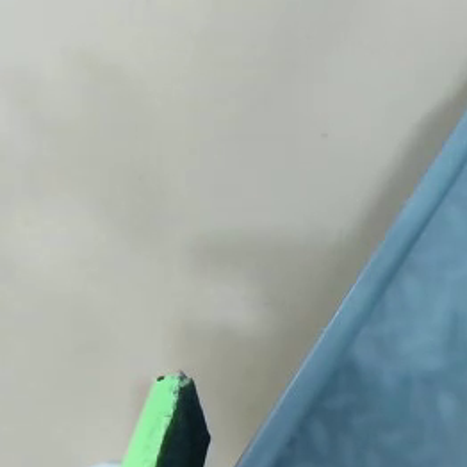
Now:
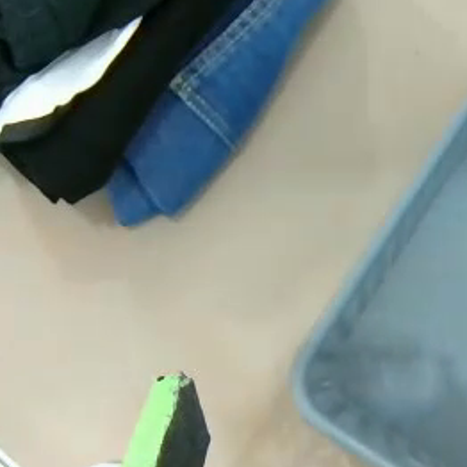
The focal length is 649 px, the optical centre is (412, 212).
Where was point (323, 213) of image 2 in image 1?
[255, 193]
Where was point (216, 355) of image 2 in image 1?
[96, 414]
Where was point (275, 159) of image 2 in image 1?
[182, 107]
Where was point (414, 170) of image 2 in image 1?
[398, 127]
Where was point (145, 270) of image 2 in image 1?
out of view
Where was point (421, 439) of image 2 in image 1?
out of view
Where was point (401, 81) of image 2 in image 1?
out of view
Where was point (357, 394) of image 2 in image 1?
out of view
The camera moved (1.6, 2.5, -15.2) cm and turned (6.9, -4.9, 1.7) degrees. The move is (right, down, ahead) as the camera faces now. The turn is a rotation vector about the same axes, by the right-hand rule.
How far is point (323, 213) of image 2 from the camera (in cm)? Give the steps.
In image 1: (255, 193)
Lens distortion: small
Corrected for the turn = (255, 193) rotated by (-6.9, 4.9, -1.7) degrees = (313, 275)
Shift in y = 275 - 213 = 62 px
Pixels from centre = 275 - 212 = 63 px
Depth = (focal length · move down - pixels from centre · move ahead) / shift = (649 · 2.5 - 63 · (-15.2)) / 62 = (1622.5 - (-957.6)) / 62 = 2580.1 / 62 = 41.6 cm
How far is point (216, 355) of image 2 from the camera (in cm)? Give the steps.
In image 1: (96, 414)
Lens distortion: too large to triangulate
Estimated depth ≈ 38.3 cm
